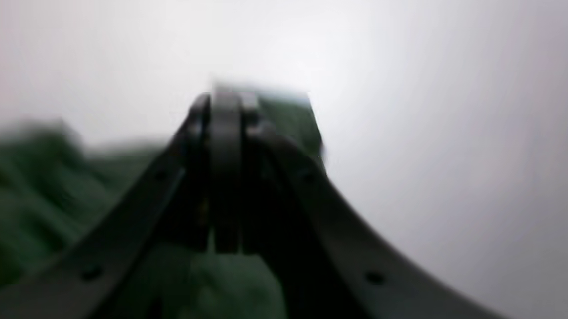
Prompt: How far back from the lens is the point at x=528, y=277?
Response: Close to 280 millimeters.

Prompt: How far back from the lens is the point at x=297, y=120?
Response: Close to 272 millimeters.

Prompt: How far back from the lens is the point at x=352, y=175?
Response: Close to 269 millimeters.

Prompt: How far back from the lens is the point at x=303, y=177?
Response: Close to 85 millimeters.

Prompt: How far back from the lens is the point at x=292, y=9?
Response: Close to 295 millimeters.

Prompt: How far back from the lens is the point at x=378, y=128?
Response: Close to 284 millimeters.

